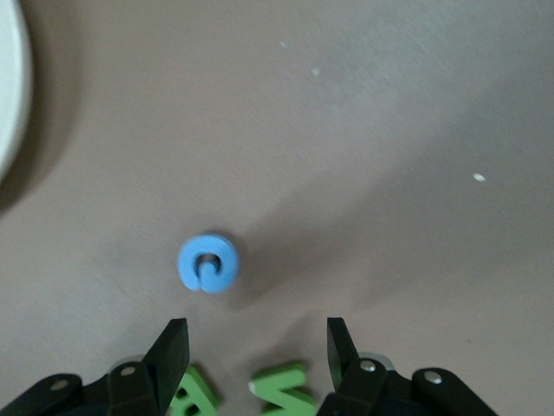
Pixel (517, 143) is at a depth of 173 mm.
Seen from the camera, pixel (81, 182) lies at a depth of 186 mm.
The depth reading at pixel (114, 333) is 193 mm.
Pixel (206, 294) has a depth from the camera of 189 mm.
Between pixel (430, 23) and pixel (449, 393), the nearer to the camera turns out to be pixel (449, 393).
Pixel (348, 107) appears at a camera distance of 175 mm.
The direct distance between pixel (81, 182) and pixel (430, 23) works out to 205 mm.
